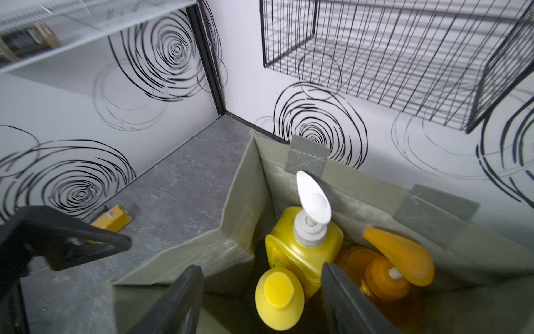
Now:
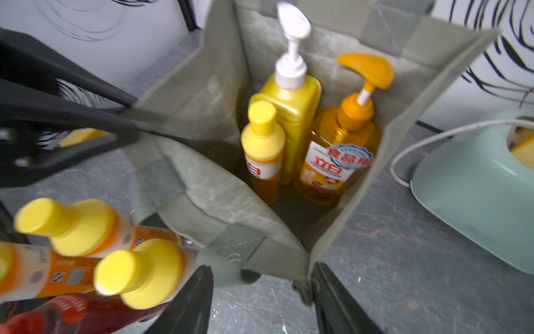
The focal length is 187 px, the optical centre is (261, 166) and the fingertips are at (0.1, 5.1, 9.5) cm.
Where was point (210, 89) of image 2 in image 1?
[225, 244]
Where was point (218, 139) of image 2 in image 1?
[230, 266]
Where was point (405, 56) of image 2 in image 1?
[452, 251]
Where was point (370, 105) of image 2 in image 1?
[404, 284]
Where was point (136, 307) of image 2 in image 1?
out of view
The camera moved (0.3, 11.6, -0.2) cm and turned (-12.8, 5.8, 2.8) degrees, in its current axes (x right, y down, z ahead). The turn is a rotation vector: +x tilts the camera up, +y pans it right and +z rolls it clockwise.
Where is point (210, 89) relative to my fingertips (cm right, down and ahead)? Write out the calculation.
Same point in image 1: (225, 244)
Lens distortion: small, but non-square pixels can throw off triangulation
Depth by eye ≈ 20.9 cm
Right of the camera ≈ -5.7 cm
Down from the camera ≈ -8.0 cm
Offset = (right, down, depth) − fingertips = (-5.7, -8.0, 20.9) − (0.1, 5.1, 9.5) = (-5.8, -13.1, 11.4) cm
Between the fingers? no
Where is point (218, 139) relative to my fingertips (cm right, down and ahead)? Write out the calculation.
Same point in image 1: (230, 266)
Lens distortion: small, but non-square pixels can throw off triangulation
Depth by eye ≈ 27.5 cm
Right of the camera ≈ -6.4 cm
Down from the camera ≈ -3.7 cm
Offset = (right, down, depth) − fingertips = (-6.4, -3.7, 27.5) − (0.1, 5.1, 9.5) = (-6.5, -8.8, 18.0) cm
Between the fingers? no
